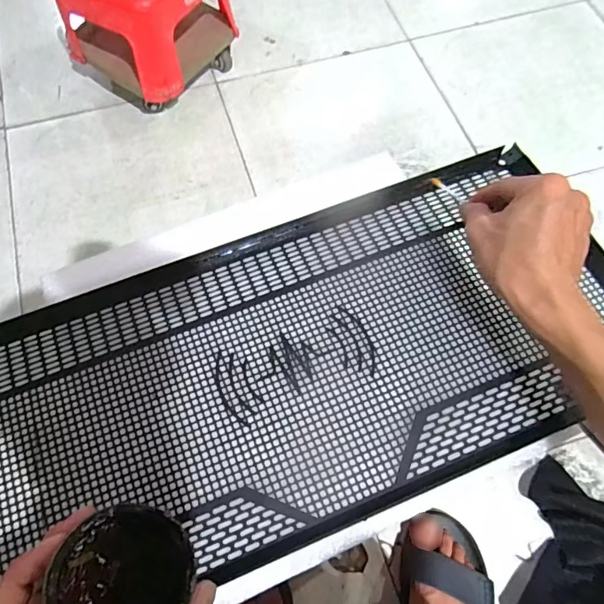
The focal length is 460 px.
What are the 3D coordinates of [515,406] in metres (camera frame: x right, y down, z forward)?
(0.158, 0.079, 0.346)

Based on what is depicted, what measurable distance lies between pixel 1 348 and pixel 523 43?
1051 mm

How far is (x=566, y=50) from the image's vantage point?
3.110 feet

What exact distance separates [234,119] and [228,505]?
2.383 feet

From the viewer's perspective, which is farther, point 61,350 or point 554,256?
point 61,350

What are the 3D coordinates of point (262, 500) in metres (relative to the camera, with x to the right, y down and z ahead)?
(-0.028, 0.140, 0.311)

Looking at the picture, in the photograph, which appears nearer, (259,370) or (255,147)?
(259,370)

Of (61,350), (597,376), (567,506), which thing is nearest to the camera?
(597,376)

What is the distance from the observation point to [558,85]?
91.1 centimetres

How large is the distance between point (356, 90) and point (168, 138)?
1.183 feet

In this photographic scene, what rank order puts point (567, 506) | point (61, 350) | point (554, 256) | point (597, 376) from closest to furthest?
point (597, 376) < point (554, 256) < point (61, 350) < point (567, 506)

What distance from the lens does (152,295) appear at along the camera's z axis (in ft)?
1.247

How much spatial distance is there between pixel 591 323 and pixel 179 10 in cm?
73.5

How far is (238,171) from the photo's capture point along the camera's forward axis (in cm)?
80.6

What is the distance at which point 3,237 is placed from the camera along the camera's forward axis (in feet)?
2.419

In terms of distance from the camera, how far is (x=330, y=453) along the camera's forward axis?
1.068 ft

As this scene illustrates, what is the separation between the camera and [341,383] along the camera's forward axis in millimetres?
349

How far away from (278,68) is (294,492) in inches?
32.87

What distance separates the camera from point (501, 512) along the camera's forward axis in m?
0.591

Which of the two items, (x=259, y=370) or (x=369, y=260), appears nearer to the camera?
(x=259, y=370)

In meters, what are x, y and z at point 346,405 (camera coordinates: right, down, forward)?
(0.033, 0.079, 0.342)

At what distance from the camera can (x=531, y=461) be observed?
1.999ft

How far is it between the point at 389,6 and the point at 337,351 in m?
0.904
